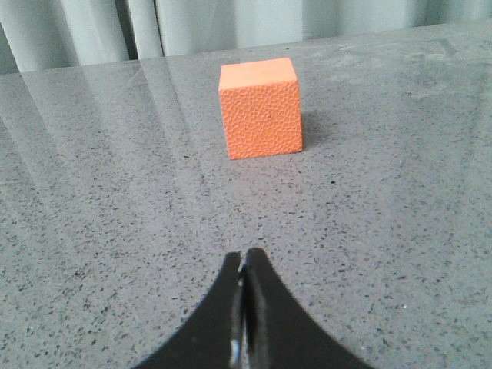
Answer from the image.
Operator: What's the grasp width for the orange cube? Answer in a sentence.
Robot: The breadth of the orange cube is about 59 mm.
Operator: From where this photo was taken, how far away is the orange cube? Answer in a sentence.
Robot: The camera is separated from the orange cube by 287 mm.
